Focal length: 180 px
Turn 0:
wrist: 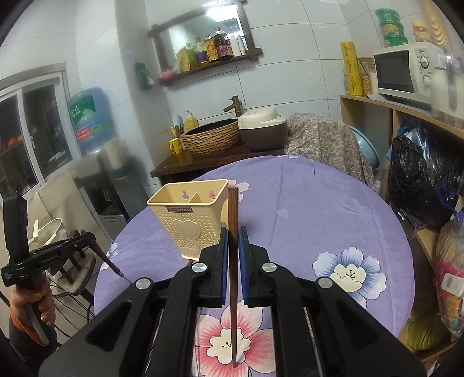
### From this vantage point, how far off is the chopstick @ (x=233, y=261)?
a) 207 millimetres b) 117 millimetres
b

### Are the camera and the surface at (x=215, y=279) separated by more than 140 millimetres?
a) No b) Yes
a

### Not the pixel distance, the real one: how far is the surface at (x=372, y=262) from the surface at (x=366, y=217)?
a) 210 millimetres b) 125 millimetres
b

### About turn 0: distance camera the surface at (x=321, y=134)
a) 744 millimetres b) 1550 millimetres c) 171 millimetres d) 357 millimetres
a

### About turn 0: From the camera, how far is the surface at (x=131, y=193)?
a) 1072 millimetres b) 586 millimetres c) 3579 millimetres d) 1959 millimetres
a

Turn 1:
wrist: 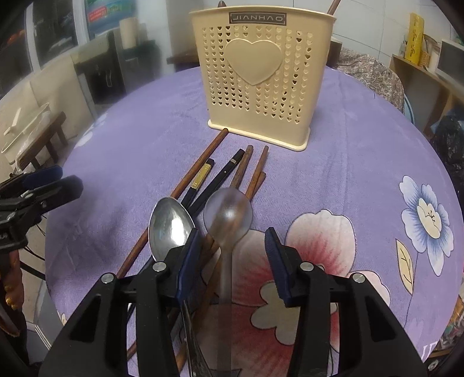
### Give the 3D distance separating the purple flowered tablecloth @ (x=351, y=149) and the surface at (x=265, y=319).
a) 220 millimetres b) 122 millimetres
a

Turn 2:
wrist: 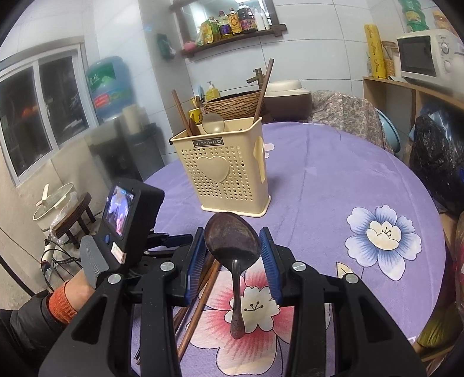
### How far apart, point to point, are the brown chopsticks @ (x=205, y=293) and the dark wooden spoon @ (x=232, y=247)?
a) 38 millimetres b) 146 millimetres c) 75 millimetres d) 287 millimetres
b

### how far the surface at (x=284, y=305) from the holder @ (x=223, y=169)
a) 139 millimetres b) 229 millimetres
b

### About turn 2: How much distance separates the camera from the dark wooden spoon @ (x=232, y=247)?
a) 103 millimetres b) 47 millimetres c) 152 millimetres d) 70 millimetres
a

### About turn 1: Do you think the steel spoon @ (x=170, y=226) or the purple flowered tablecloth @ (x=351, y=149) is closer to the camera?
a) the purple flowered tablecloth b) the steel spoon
b

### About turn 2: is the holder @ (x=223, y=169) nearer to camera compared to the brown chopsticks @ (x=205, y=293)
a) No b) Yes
a

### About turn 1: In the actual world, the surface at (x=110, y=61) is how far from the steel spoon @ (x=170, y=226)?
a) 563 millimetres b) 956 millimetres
b

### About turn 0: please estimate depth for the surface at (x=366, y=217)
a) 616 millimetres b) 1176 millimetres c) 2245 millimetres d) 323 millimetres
d

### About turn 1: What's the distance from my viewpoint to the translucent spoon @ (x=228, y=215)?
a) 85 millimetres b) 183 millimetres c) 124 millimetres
c

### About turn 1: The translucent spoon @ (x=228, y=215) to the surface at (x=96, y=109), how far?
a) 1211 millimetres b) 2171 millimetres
a

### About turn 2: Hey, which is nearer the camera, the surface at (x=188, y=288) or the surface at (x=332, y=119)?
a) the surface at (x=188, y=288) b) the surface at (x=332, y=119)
a

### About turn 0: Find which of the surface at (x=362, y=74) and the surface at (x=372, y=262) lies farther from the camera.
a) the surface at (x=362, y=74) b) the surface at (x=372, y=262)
a

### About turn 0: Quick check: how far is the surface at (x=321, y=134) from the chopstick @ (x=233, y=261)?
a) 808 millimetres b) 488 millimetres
a

